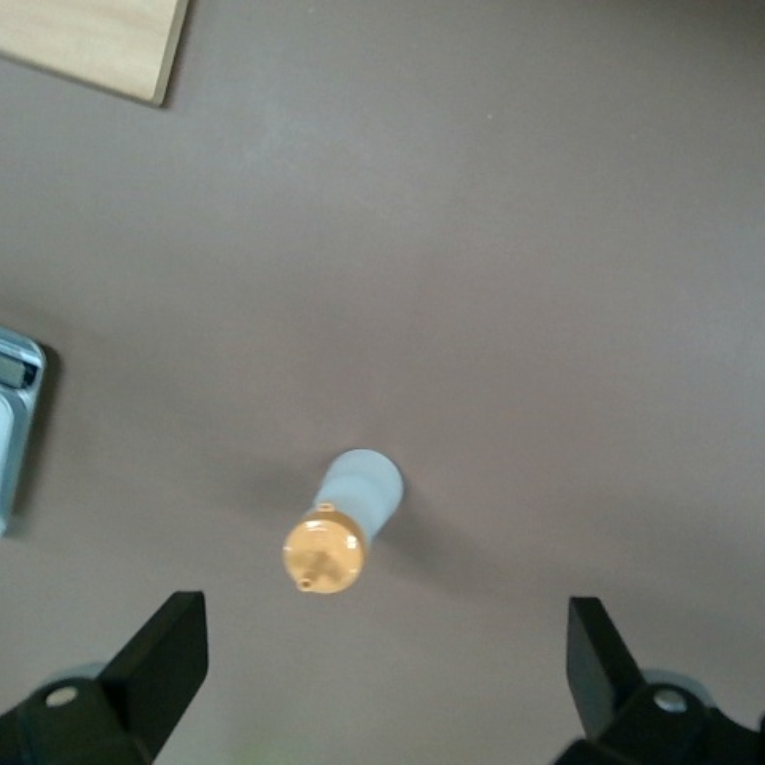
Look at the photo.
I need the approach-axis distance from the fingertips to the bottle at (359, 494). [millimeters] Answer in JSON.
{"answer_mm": 298}
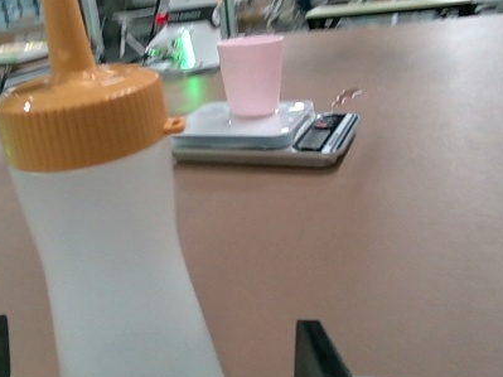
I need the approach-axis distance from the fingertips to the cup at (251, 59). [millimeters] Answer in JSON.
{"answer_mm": 372}
